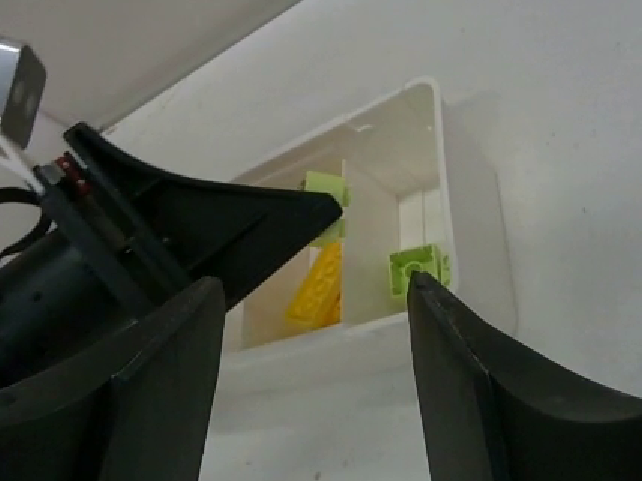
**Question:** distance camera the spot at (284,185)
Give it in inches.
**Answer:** roughly 16.9 in

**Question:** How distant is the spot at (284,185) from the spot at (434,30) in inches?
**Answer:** roughly 7.5 in

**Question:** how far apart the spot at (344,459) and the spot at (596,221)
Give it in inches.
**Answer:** roughly 8.5 in

